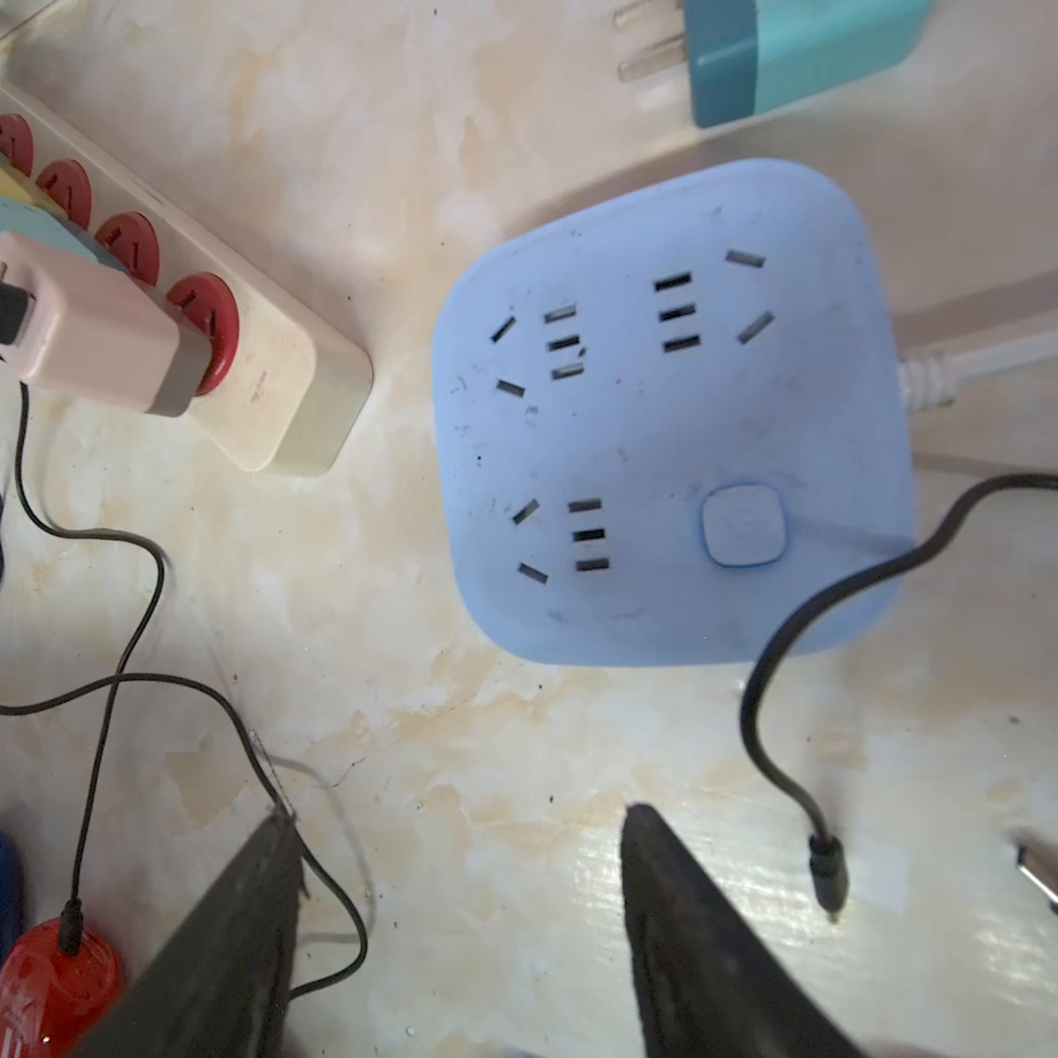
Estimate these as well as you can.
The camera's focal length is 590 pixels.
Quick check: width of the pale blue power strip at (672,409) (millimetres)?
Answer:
Somewhere near 97 millimetres.
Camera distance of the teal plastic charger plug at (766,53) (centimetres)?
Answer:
Maybe 12.8 centimetres.
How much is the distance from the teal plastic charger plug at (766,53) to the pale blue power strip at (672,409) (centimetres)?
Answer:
Around 7.5 centimetres.
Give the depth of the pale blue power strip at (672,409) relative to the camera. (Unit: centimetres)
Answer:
Approximately 12.7 centimetres.
